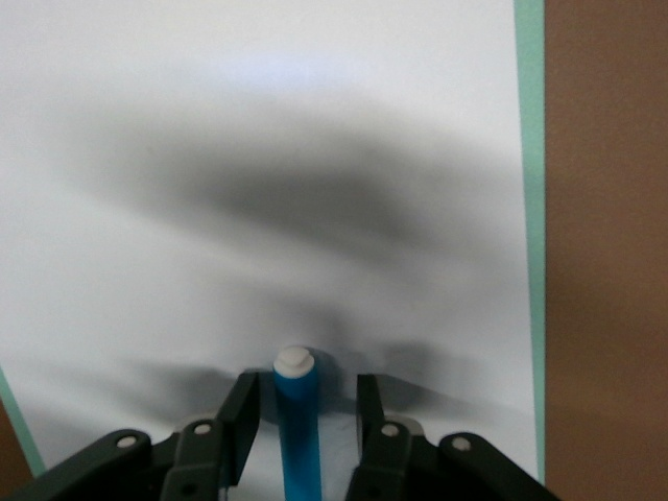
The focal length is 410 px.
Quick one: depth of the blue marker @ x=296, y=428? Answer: 15.4cm
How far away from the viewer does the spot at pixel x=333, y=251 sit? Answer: 14.7cm
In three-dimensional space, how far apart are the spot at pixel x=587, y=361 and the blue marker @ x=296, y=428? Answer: 11.8cm
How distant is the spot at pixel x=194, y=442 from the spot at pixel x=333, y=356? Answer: 6.2cm
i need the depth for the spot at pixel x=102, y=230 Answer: 14.6cm
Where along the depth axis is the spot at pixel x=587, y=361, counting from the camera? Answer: 16.0cm
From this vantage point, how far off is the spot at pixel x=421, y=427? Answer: 15.7cm
